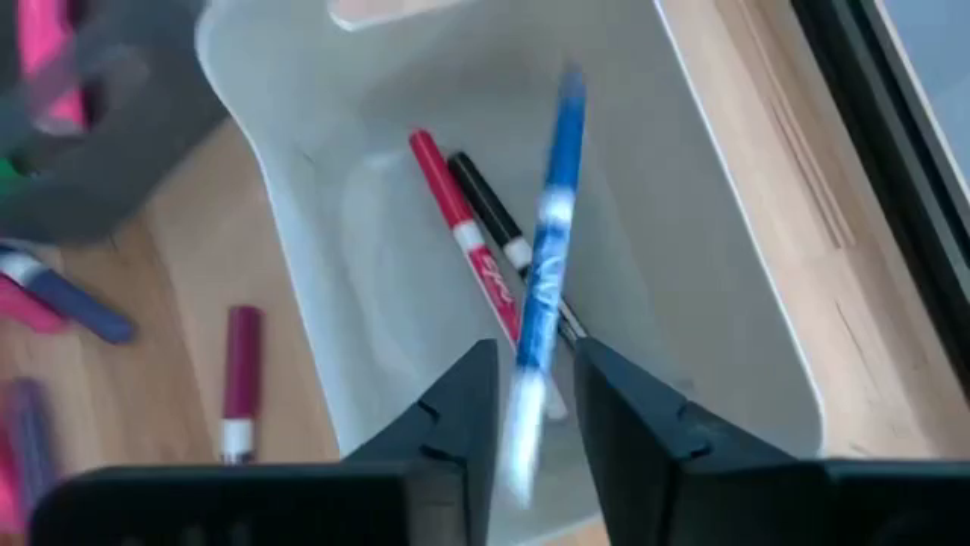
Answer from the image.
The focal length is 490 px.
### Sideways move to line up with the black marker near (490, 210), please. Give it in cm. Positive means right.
-1.2

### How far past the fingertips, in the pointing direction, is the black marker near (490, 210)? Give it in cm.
10.3

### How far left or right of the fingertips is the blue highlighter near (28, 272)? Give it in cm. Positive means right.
-20.0

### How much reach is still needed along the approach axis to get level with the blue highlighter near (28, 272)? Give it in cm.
8.9

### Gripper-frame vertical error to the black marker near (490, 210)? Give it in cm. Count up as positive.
+0.9

